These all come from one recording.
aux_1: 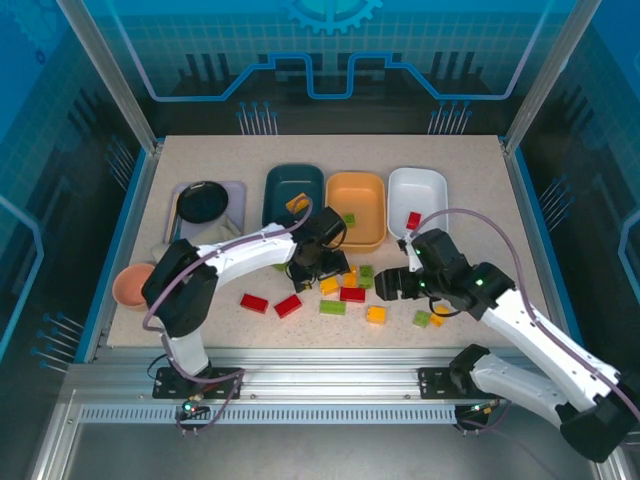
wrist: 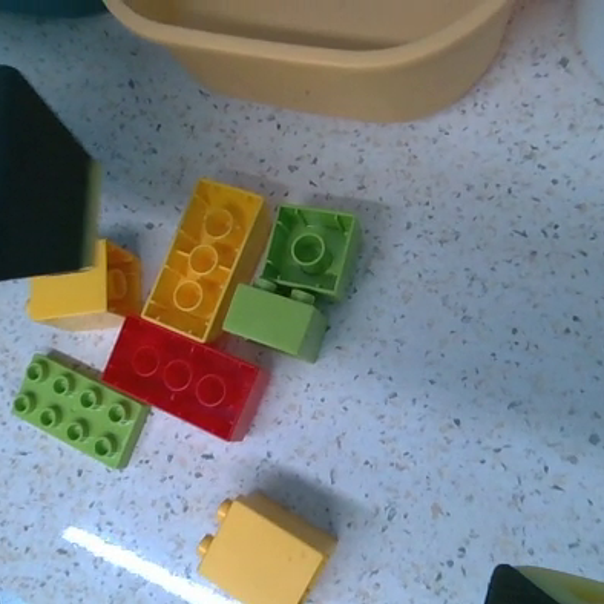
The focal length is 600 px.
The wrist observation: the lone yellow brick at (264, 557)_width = 4 centimeters
